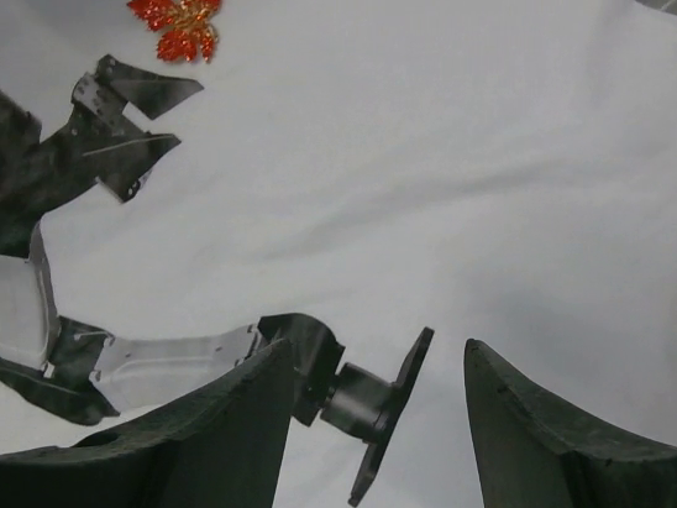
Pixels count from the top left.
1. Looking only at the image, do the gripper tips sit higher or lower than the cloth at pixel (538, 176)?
Lower
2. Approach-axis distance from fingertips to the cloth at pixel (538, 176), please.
About 5.5 in
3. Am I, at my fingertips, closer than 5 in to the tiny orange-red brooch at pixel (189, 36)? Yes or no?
No
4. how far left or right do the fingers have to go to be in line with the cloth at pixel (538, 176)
Right: 3.3 in
